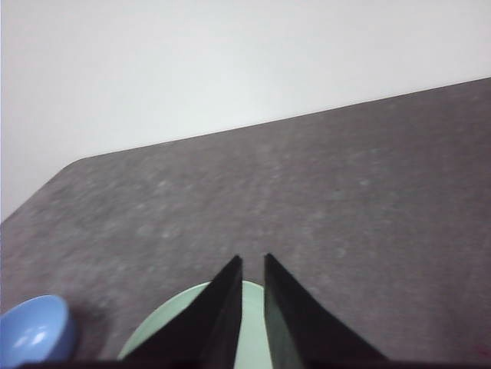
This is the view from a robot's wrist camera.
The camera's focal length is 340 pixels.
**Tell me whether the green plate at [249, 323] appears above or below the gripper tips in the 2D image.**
below

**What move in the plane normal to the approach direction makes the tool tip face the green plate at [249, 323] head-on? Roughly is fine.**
left 0 cm, down 21 cm

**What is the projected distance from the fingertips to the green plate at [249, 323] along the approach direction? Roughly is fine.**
around 19 cm

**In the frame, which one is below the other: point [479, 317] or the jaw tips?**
point [479, 317]

